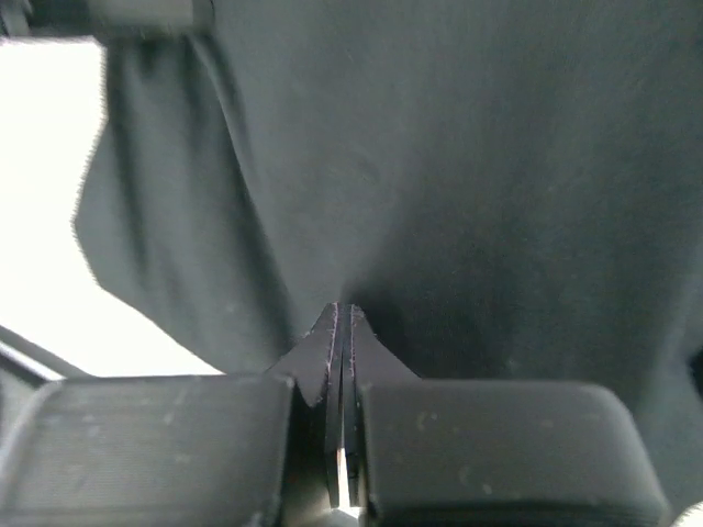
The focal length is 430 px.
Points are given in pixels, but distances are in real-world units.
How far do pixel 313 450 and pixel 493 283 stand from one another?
130mm

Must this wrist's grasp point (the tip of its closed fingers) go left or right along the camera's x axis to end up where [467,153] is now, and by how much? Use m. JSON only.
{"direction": "right", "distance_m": 0.044}

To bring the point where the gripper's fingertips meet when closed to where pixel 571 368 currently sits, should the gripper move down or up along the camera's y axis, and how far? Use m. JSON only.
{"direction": "down", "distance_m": 0.023}

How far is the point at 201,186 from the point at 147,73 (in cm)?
5.9

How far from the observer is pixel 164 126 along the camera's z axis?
20.4cm

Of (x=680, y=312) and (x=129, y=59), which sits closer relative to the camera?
(x=680, y=312)

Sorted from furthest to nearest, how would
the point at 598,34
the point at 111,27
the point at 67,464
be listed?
the point at 111,27
the point at 598,34
the point at 67,464

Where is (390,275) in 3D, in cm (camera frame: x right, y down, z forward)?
(1.5, 0.5, 17.7)

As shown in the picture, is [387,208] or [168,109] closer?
[387,208]

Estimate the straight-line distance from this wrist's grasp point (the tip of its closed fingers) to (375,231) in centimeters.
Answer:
4.2

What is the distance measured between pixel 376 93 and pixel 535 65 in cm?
5.6

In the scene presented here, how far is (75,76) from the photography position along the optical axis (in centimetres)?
22.9

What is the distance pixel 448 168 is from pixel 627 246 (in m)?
0.066

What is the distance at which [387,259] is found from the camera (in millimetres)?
176

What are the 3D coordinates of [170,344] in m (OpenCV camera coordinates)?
(-0.105, 0.047, 0.247)

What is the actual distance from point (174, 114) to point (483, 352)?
17.6 cm

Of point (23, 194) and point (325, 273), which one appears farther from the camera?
point (23, 194)

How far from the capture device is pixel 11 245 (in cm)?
28.5

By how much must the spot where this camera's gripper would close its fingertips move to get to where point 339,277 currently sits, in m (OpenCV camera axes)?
(-0.003, -0.012, 0.036)

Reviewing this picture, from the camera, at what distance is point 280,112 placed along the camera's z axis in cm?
17.9

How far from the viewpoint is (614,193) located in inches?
5.58

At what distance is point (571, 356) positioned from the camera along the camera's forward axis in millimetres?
165

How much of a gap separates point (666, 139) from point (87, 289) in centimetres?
29.8

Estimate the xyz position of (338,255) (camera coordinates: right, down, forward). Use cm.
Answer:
(-0.6, -0.3, 18.3)

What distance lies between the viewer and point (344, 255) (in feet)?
0.598

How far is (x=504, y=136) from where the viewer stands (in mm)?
150

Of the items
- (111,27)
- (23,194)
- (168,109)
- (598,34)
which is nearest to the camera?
(598,34)
